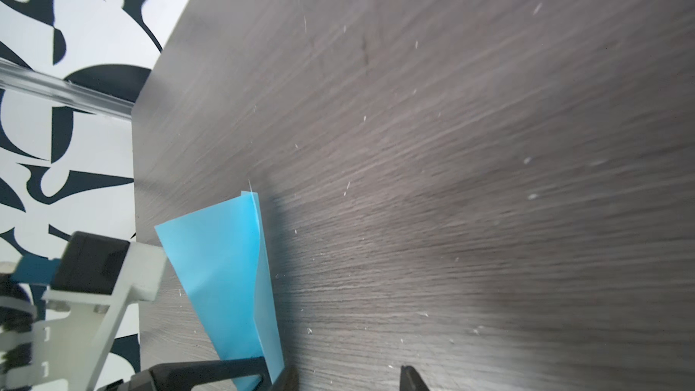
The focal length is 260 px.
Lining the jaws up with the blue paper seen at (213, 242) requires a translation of 9.3 cm left and 0.0 cm up.
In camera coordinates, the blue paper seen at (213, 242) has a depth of 17.9 cm.
